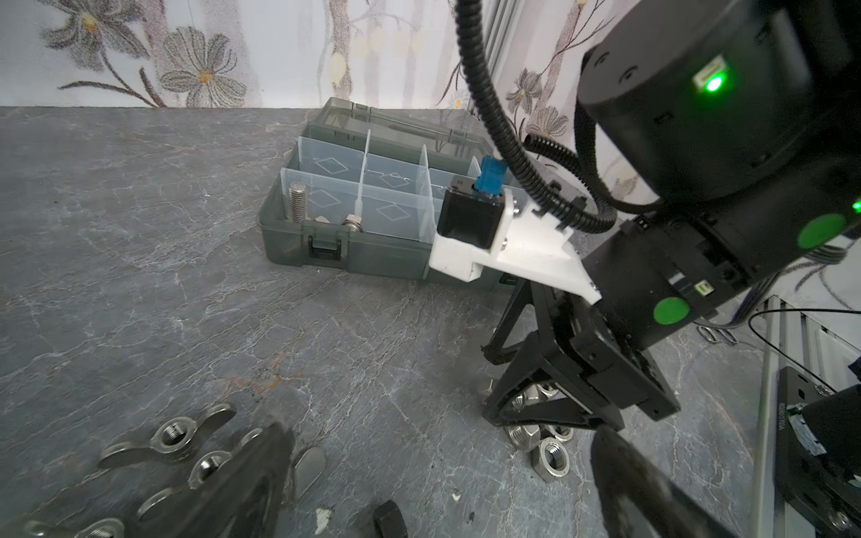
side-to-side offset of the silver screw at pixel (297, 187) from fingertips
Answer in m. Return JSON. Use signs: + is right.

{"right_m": -0.126}

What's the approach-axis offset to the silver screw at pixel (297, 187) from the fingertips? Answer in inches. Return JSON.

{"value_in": 8.2}

